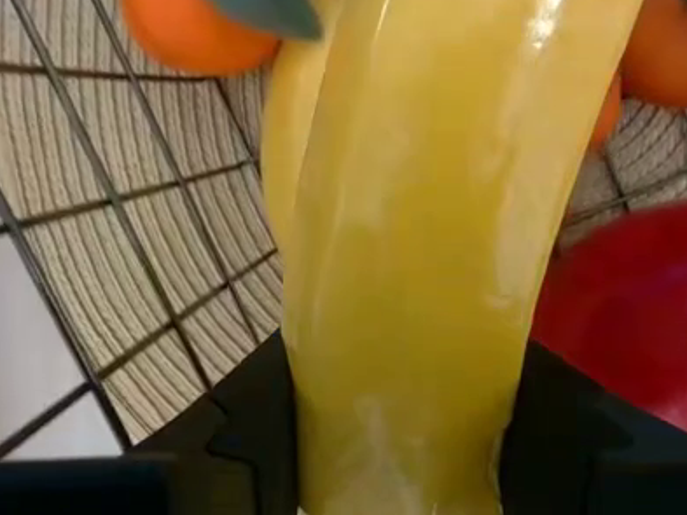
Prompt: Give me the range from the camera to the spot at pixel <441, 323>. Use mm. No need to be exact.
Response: roughly 72 mm

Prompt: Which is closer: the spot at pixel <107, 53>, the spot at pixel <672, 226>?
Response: the spot at pixel <672, 226>

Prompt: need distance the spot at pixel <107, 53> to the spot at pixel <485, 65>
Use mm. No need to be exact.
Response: roughly 150 mm

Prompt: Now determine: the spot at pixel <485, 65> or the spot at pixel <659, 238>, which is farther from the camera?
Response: the spot at pixel <659, 238>

